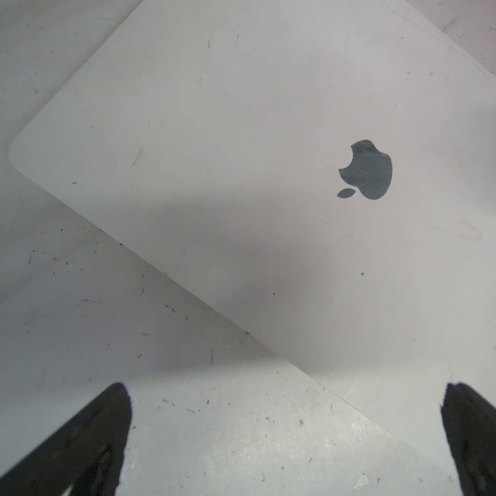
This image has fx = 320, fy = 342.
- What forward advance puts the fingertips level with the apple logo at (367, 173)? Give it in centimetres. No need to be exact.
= 11
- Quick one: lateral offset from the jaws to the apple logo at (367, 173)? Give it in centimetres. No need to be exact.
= right 4
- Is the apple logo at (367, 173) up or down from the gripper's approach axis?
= up
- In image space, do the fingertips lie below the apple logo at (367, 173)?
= yes
